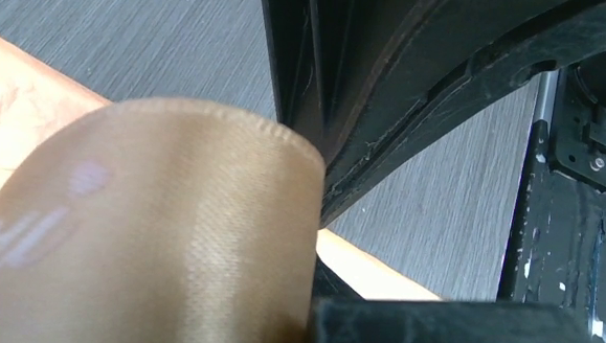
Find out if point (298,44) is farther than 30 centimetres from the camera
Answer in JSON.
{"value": false}
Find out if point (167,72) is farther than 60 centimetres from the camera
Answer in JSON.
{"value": false}
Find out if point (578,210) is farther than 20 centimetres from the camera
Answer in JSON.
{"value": true}
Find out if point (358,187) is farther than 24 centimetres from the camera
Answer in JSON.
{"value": false}
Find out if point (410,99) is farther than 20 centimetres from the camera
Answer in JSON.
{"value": false}
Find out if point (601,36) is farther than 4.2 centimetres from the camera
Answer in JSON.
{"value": true}
